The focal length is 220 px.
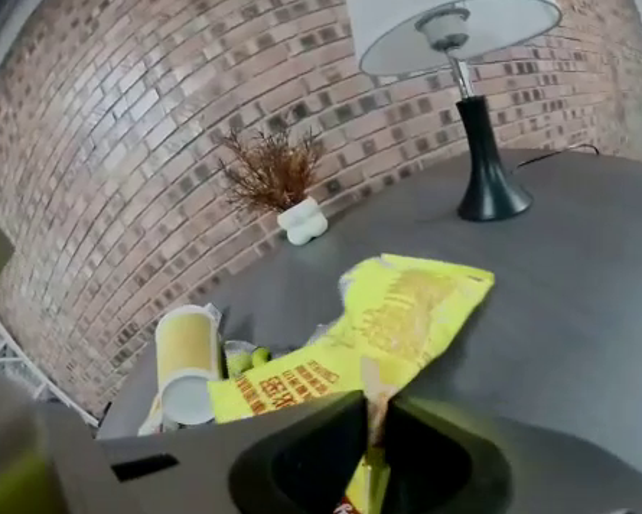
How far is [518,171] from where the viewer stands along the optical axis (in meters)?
0.277

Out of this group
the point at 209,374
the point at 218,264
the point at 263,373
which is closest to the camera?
the point at 263,373

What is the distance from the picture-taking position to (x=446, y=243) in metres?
0.220

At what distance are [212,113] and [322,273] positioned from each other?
2.012ft

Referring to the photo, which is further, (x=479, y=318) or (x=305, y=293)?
(x=305, y=293)

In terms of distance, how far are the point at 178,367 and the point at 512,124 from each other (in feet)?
3.733

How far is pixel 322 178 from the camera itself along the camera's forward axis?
26.41 inches

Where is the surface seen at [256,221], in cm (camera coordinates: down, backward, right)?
(-11.4, -70.9, -20.9)

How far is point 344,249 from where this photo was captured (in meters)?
0.355

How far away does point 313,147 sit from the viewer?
637 mm

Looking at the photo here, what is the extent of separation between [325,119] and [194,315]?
0.611 meters

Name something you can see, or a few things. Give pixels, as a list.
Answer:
- bag [404, 315]

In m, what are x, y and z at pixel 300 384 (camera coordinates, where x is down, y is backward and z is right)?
(0.085, -0.134, -0.016)

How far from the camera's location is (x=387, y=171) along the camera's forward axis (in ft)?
2.186

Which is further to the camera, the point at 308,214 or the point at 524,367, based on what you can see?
the point at 308,214

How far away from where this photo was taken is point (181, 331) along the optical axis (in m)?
0.224

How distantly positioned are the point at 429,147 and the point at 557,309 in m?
0.708

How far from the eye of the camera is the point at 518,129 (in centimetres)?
59.2
